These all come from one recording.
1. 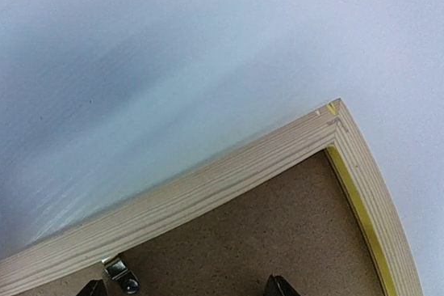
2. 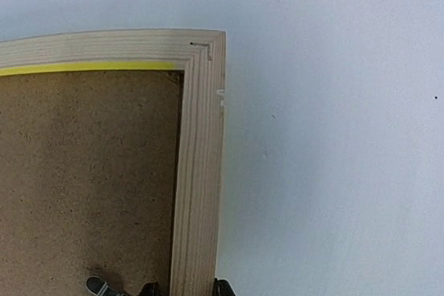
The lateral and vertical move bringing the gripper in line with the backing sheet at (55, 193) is two inches to the left and one inch up.
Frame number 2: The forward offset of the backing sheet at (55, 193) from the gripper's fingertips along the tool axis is one inch.
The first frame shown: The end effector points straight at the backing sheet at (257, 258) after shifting one inch to the right and zero inches up.
